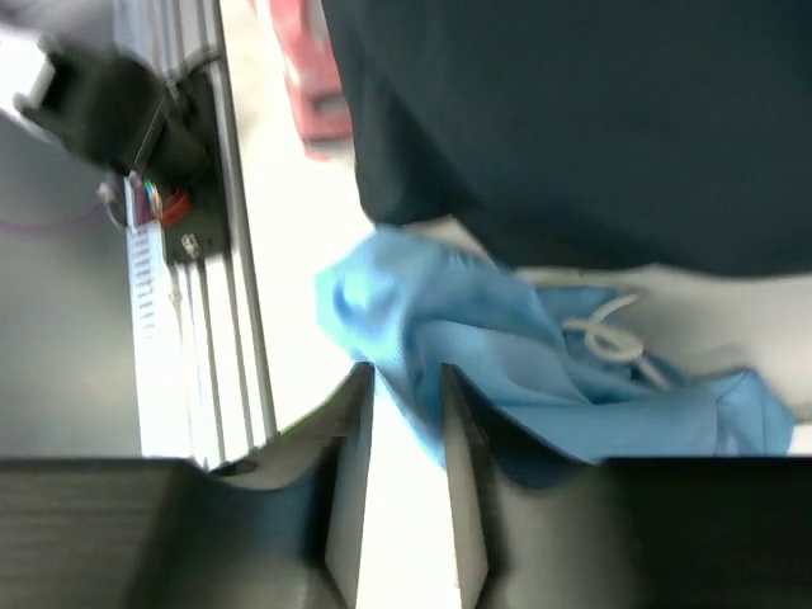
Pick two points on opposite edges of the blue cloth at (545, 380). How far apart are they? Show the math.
Actual size ≈ 32.1 cm
Endpoints: (320, 319), (787, 447)
Apparent size = √((787 − 320)² + (447 − 319)²) = 484 px
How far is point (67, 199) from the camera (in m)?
0.543
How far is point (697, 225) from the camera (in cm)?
22.4
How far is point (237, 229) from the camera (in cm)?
46.7
